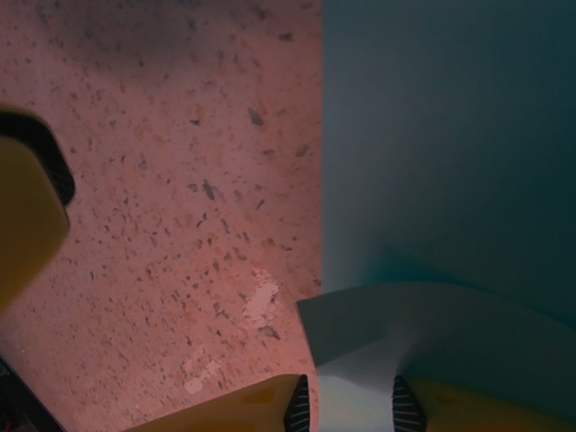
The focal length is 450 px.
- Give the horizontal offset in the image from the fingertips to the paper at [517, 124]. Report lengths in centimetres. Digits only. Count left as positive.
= -2.1
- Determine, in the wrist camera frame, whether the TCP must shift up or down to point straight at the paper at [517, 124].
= up
